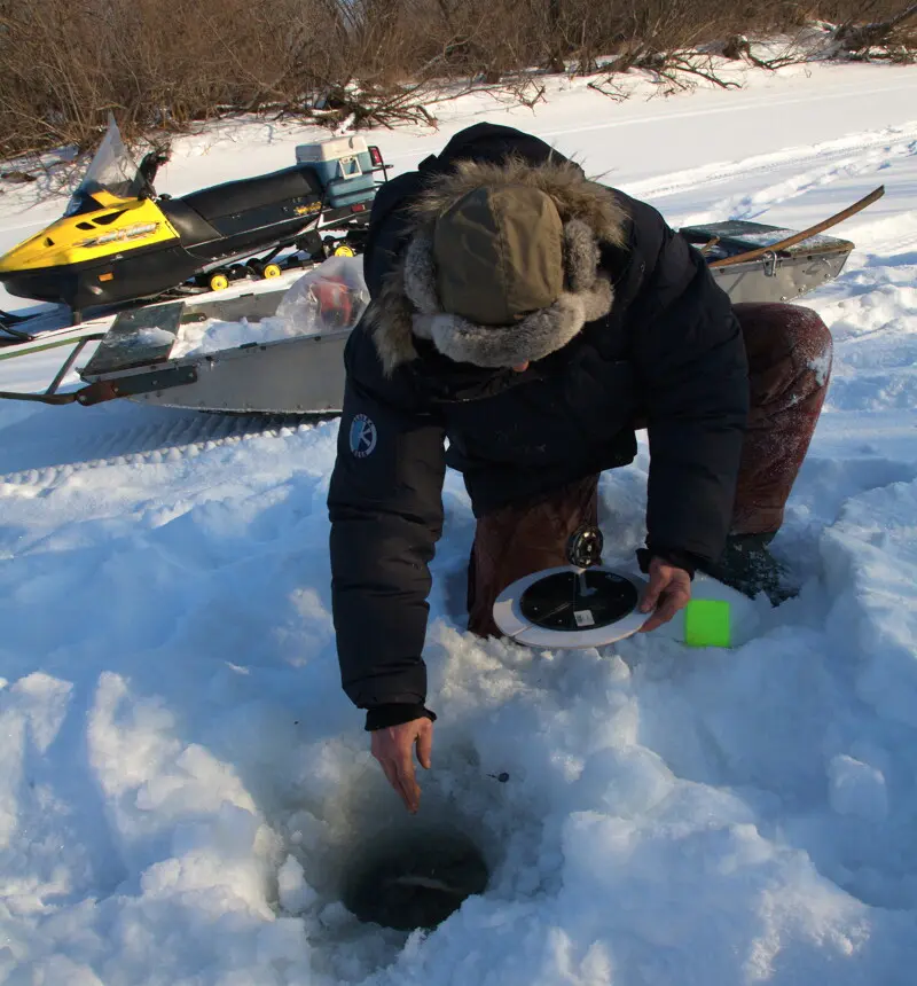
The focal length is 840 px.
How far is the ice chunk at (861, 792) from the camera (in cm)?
145.7
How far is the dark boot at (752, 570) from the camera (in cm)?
202.9
